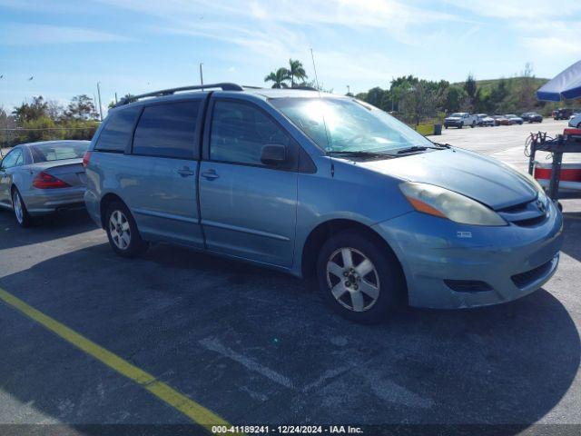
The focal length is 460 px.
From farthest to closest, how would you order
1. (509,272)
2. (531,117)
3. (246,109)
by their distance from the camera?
(531,117), (246,109), (509,272)

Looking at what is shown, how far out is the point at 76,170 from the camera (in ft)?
24.7

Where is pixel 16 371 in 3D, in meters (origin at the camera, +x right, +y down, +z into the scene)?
(-1.89, 1.06, 3.16)

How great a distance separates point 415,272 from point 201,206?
7.19 ft

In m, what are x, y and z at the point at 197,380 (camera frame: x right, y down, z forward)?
(-0.59, 1.03, 2.92)

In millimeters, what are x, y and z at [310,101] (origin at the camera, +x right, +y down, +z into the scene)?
(184, -1099, 4316)

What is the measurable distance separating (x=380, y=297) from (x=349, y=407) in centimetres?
96

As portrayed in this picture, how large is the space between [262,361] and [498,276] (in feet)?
5.49

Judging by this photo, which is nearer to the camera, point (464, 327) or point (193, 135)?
point (464, 327)

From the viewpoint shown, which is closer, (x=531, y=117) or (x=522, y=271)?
(x=522, y=271)

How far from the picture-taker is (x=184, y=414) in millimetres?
2582

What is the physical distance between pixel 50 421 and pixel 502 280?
9.54 ft

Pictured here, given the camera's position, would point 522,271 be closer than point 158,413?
No

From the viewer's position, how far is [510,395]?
2594 millimetres

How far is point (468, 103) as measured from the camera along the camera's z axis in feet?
261

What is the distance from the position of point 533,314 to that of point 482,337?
0.60 metres

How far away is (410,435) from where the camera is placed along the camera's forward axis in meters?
2.31

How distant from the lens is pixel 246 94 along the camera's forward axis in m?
4.25

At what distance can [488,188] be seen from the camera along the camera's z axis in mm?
3367

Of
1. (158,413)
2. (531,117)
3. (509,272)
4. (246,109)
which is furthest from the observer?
(531,117)

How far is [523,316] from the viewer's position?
138 inches

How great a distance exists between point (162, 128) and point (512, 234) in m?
3.58

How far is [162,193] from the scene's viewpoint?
480 centimetres
